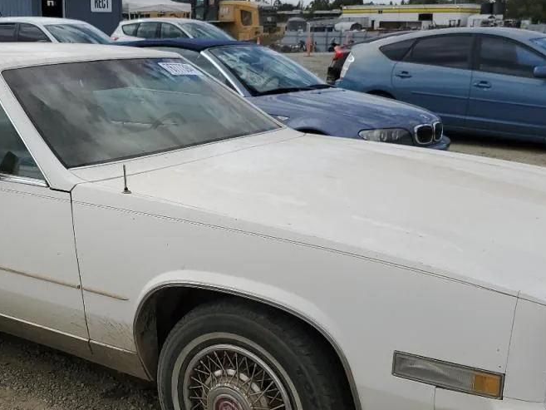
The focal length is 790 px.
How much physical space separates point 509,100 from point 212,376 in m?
8.26

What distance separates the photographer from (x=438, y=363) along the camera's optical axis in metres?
2.40

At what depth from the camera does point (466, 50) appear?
34.7ft

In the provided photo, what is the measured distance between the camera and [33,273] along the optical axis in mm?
3153

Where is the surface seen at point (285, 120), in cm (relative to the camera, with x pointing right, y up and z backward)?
(10, 74, -710)

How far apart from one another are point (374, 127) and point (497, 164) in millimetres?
3279

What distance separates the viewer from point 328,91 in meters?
8.24

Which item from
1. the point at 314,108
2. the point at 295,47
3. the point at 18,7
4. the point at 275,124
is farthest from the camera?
the point at 295,47

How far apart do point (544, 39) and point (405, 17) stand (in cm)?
4223

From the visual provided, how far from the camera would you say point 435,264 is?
7.88 feet

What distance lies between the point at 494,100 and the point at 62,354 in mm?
7650

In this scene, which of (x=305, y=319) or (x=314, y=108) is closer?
(x=305, y=319)

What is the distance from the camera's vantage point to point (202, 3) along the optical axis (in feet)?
132

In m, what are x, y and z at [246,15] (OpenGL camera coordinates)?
(-1.29, 8.69, -37.27)

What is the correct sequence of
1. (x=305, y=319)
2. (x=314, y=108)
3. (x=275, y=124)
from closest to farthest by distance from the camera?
1. (x=305, y=319)
2. (x=275, y=124)
3. (x=314, y=108)

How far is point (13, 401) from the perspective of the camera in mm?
3532

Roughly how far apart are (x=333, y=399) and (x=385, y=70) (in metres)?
8.84

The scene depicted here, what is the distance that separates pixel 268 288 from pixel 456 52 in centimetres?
863

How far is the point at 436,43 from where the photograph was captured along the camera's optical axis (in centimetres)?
1081

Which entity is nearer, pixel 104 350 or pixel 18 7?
pixel 104 350

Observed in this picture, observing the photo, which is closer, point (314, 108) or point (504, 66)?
point (314, 108)

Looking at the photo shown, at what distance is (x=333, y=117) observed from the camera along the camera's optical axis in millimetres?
7172

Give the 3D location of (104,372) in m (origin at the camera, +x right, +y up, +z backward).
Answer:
(-0.85, -0.84, -3.88)
